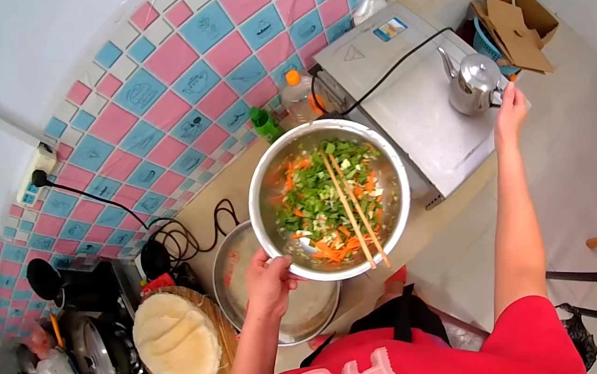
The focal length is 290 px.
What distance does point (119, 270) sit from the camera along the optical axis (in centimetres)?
87.2

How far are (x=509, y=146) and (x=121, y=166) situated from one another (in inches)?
33.41

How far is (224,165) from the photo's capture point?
959 millimetres

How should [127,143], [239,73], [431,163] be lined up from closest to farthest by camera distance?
[431,163] < [127,143] < [239,73]

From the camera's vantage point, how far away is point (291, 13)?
0.594 m

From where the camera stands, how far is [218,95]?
692mm

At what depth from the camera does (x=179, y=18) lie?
0.442 meters

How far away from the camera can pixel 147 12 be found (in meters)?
0.390

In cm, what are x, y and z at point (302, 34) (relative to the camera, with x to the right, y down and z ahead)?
(0.0, -39.5, 68.4)

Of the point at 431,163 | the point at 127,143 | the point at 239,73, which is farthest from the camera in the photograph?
the point at 239,73

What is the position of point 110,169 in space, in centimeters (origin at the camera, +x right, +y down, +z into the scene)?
(-47.9, -2.7, 61.8)

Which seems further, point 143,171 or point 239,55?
point 143,171

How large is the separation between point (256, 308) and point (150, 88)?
1.542 feet

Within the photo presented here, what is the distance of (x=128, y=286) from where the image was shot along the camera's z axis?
876 millimetres

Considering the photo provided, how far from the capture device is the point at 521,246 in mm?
308

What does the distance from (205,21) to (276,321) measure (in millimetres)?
553

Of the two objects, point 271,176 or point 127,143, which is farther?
point 127,143

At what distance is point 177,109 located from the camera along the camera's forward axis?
635mm

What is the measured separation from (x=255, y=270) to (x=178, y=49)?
1.449 feet

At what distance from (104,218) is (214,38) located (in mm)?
630

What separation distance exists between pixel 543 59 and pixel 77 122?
1.770 m

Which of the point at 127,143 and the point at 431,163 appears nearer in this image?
the point at 431,163

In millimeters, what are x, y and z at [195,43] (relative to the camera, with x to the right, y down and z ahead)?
(-222, -285, 516)
